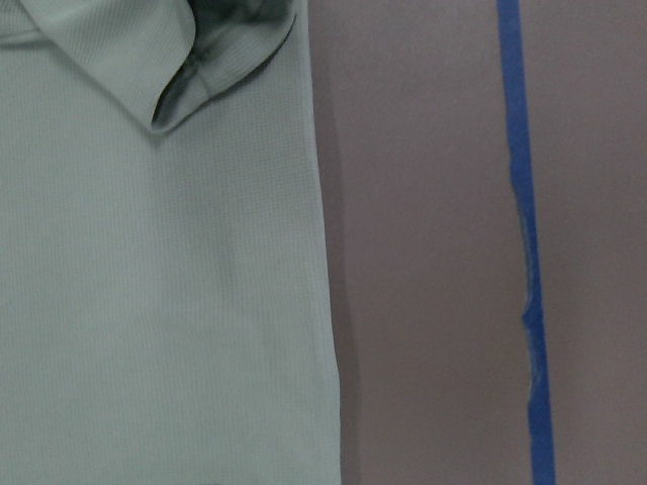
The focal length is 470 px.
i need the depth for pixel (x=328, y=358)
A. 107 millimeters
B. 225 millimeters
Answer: B. 225 millimeters
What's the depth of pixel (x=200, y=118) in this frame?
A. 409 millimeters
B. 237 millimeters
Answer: B. 237 millimeters
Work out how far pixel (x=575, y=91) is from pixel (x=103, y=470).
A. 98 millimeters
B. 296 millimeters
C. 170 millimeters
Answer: B. 296 millimeters
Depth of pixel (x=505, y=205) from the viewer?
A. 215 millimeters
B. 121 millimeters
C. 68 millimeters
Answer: A. 215 millimeters
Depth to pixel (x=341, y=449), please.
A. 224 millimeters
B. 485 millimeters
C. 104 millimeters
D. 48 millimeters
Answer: A. 224 millimeters
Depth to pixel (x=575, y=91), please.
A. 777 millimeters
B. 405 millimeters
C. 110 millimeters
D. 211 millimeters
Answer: D. 211 millimeters
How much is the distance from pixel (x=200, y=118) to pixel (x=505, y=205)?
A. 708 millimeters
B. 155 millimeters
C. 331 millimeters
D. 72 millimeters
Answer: B. 155 millimeters
